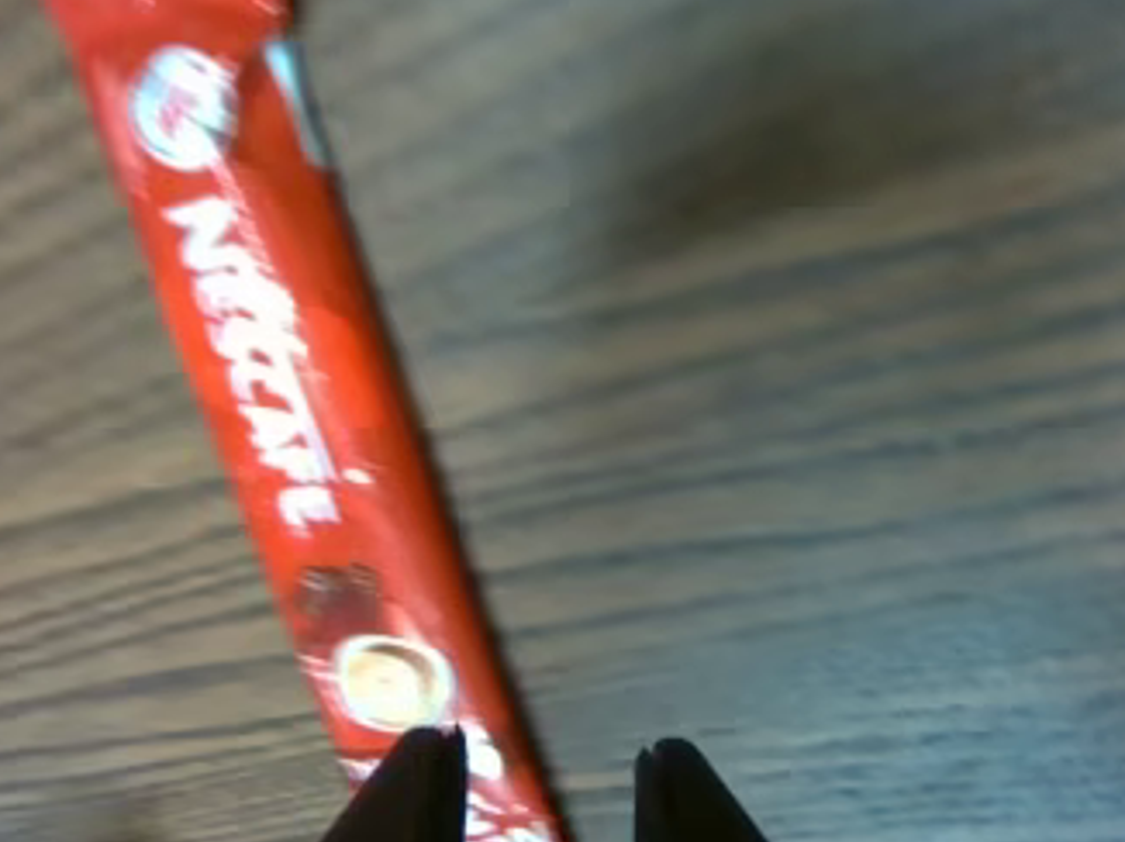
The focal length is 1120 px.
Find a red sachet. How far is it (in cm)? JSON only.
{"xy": [167, 12], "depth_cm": 14.2}
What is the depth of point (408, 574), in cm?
15.6
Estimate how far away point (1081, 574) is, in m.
0.143
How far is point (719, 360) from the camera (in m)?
0.146
